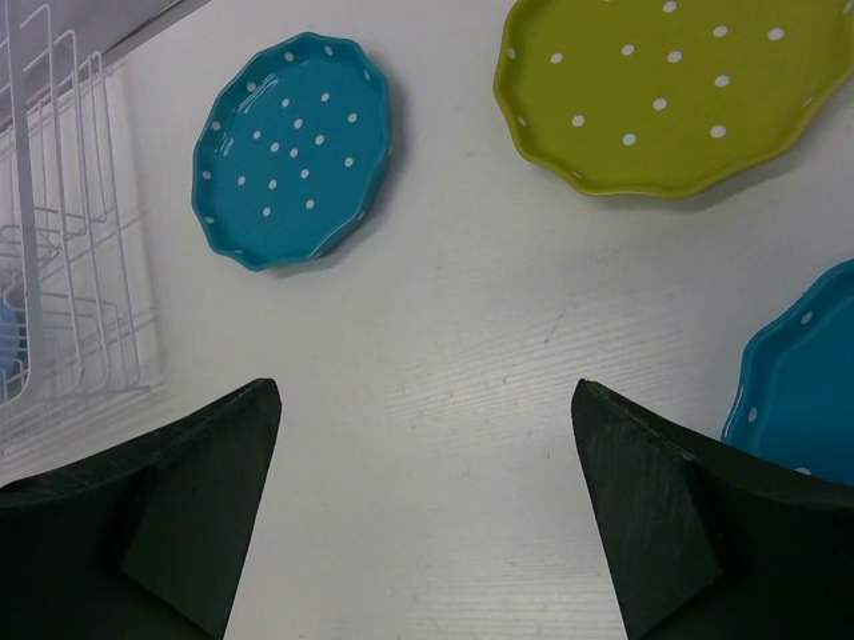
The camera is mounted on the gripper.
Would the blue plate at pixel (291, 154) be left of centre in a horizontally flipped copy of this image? No.
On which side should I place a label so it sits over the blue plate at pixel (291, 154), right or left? Left.
